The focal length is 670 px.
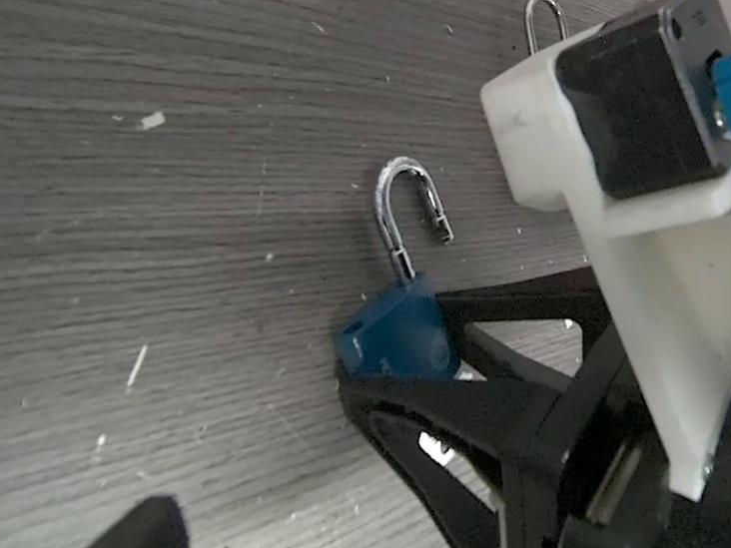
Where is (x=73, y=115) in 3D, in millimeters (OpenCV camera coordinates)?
(-68, -37, 174)

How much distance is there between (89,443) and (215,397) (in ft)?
0.098

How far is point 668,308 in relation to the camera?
0.133 meters

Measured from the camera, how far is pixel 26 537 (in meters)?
0.172

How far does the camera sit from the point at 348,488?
222mm

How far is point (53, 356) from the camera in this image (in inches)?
6.82

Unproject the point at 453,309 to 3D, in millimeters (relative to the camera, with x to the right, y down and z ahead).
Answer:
(31, 10, 227)

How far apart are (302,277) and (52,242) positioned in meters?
0.066

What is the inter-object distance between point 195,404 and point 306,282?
4.3 cm

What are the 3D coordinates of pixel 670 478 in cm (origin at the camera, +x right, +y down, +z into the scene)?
(6.5, 4.0, 14.0)

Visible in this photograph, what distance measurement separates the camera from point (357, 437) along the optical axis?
224 millimetres

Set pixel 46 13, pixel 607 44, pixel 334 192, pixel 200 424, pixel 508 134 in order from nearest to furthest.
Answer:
pixel 607 44
pixel 508 134
pixel 46 13
pixel 200 424
pixel 334 192

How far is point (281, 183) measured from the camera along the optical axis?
20.9cm

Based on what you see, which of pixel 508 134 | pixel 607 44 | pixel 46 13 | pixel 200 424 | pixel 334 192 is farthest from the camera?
pixel 334 192

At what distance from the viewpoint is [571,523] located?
5.24 inches

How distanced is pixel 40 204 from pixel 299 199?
0.068 meters

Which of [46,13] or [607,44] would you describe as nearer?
[607,44]

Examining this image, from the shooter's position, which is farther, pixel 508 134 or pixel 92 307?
pixel 92 307

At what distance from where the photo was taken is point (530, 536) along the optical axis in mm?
151

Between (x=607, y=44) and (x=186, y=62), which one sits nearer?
(x=607, y=44)

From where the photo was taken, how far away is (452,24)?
10.08 inches

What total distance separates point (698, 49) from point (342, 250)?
133 mm

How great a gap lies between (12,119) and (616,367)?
14.9 centimetres
